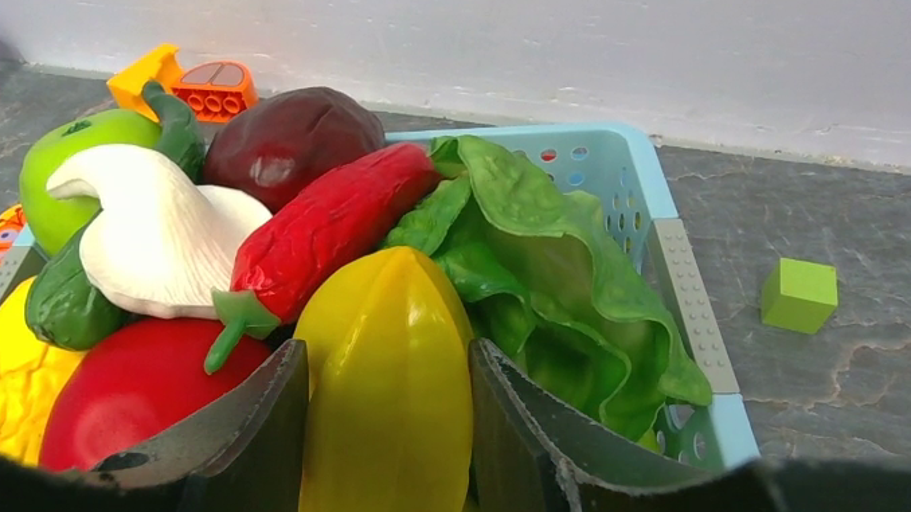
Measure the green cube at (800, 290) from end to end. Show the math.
Real size ≈ 3.4 cm
Edge pixels: (793, 329), (807, 262)
Size in pixels = sqrt((807 - 793)^2 + (329 - 262)^2) = 68 px
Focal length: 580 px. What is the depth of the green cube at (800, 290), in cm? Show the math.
Depth = focal length * real size / size in pixels = 580 * 3.4 / 68 = 29.0 cm
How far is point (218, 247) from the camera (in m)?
0.184
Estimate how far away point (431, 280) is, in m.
0.137
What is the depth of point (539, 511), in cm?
7.7
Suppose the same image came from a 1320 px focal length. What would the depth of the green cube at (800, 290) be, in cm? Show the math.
Depth = focal length * real size / size in pixels = 1320 * 3.4 / 68 = 66.0 cm
